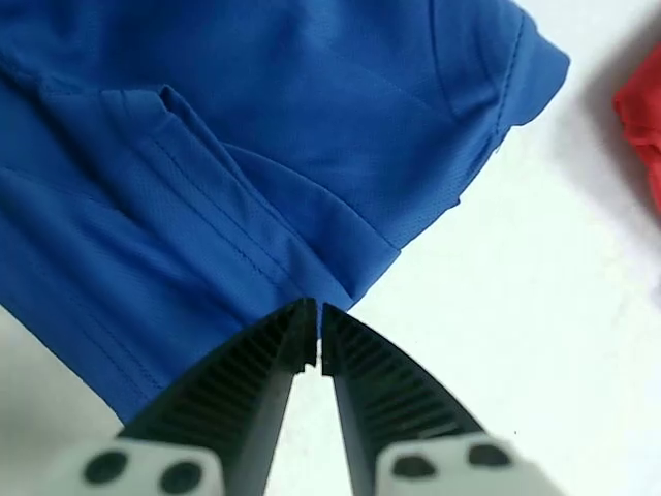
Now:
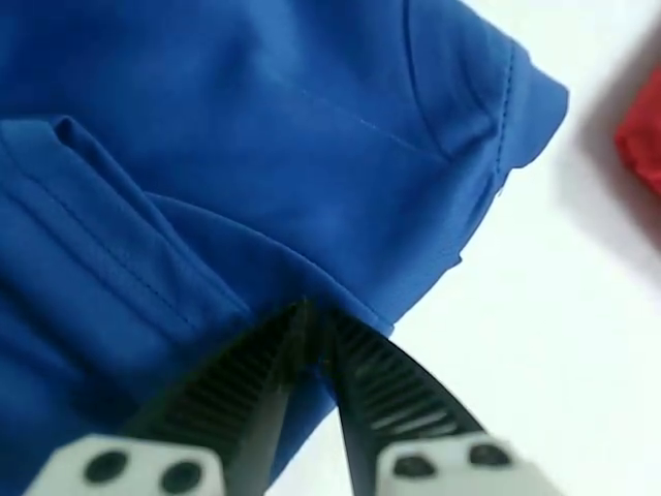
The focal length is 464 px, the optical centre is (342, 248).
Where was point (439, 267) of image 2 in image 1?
[440, 208]
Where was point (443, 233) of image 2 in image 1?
[446, 181]
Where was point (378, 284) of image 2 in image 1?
[390, 219]
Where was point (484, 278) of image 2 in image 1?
[480, 217]
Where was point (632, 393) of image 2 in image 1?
[591, 314]
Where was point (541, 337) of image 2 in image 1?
[521, 266]
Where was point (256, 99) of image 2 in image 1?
[302, 62]
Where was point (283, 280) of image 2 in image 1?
[317, 212]
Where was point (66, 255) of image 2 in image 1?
[161, 186]
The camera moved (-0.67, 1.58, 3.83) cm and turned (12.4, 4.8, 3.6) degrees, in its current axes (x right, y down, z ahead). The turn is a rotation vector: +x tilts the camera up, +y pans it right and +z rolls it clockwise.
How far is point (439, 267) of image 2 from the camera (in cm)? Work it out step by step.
In image 1: (440, 208)
Lens distortion: small
Corrected for the turn = (440, 208) rotated by (-12.4, -4.8, -3.6) degrees = (401, 304)
Disparity in x = 401 - 439 = -38 px
Pixels from centre = 401 - 342 = 59 px
Depth = (focal length · move right - pixels from centre · move ahead) / disparity = (464 · (-0.67) - 59 · 3.83) / (-38) = (-310.88 - 225.97) / (-38) = -536.85 / (-38) = 14.1 cm
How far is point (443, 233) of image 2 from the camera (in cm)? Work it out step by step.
In image 1: (446, 181)
Lens distortion: small
Corrected for the turn = (446, 181) rotated by (-12.4, -4.8, -3.6) degrees = (404, 277)
Disparity in y = 277 - 233 = 44 px
Pixels from centre = 277 - 248 = 29 px
Depth = (focal length · move down - pixels from centre · move ahead) / disparity = (464 · 1.58 - 29 · 3.83) / 44 = (733.12 - 111.07) / 44 = 622.05 / 44 = 14.1 cm
